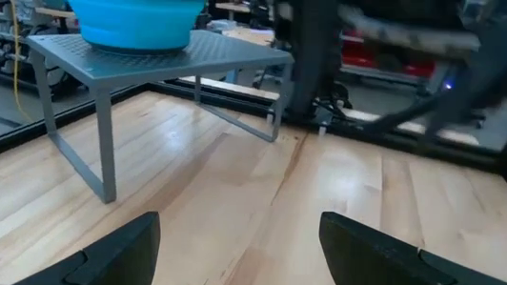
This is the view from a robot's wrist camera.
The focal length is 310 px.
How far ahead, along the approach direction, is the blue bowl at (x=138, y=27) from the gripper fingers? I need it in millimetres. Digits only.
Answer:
283
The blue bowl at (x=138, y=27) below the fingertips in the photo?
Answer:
no
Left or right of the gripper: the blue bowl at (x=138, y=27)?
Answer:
left
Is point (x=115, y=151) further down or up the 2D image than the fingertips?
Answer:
up
